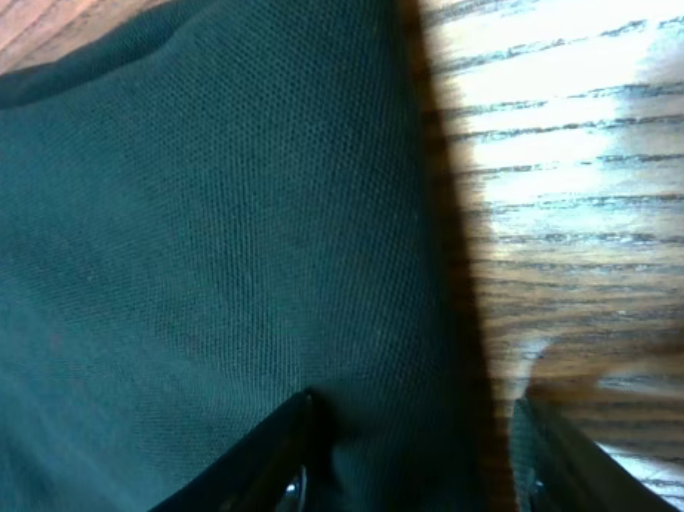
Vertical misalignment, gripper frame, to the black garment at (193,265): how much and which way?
up by 2.5 cm
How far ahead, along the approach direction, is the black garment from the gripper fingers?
1.9 cm
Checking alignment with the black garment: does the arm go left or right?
left
